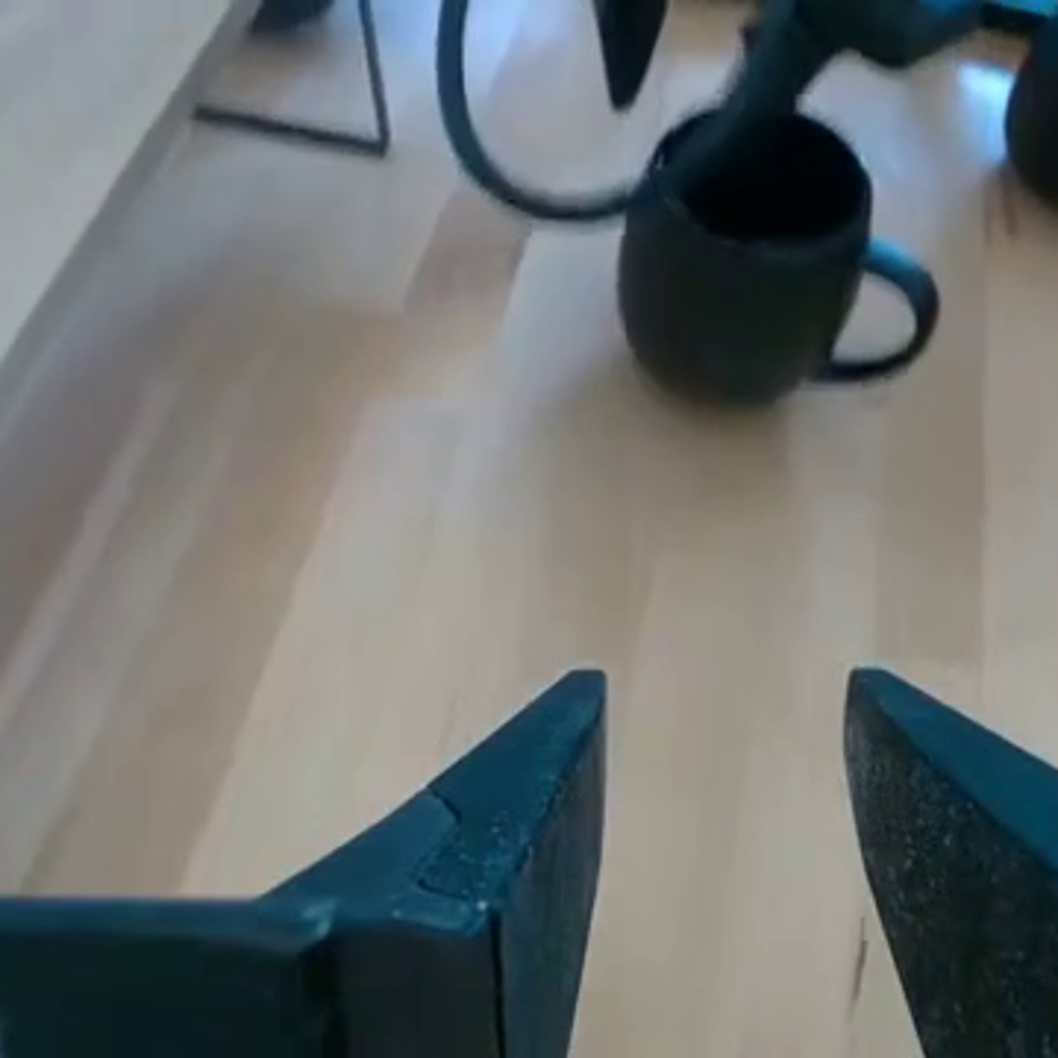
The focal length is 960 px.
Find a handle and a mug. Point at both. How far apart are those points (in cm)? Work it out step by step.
Handle: at (903, 265), depth ≈ 43.6 cm
Mug: at (747, 248), depth ≈ 35.5 cm
Offset in the image plane ≈ 8.3 cm
Depth offset = 43.6 - 35.5 = 8.1 cm
Straight-line distance = sqrt(offset in the image plane^2 + depth offset^2) = sqrt(8.3^2 + 8.1^2) = 11.6 cm
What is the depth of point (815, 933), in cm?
34.3
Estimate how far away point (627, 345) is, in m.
0.459
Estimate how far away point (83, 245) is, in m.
0.273
